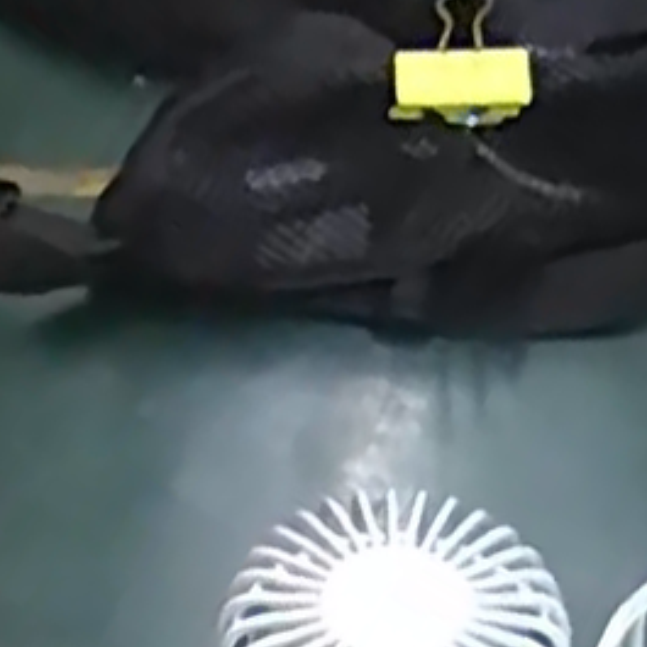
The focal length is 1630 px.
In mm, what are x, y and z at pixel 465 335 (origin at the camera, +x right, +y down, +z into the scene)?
(44, 4, 506)

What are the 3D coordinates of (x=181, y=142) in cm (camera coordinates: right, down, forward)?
(-4.3, -5.5, 49.7)

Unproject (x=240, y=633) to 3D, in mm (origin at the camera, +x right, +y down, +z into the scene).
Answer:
(-20, 74, 385)

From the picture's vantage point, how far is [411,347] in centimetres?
50.3

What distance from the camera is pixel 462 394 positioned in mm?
493

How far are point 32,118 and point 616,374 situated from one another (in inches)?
10.89

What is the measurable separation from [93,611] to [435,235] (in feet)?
0.529

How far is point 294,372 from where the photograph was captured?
19.23 inches

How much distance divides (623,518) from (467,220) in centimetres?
10.5

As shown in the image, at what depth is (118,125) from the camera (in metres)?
0.621

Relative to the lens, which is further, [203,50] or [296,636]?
[203,50]

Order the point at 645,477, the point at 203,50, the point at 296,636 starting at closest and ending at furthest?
the point at 296,636 < the point at 645,477 < the point at 203,50

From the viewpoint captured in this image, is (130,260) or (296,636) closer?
(296,636)

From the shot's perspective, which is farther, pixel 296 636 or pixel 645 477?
pixel 645 477

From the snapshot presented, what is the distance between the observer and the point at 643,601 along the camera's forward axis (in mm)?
393

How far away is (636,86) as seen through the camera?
510 mm

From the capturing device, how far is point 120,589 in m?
0.437

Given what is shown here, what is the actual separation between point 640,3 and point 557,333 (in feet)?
0.373

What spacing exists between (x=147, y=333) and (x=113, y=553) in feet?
0.277

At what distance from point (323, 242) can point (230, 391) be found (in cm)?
5.9

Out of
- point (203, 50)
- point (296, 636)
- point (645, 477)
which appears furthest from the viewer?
point (203, 50)

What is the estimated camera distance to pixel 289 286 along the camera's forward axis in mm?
502

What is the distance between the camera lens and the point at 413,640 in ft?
1.232
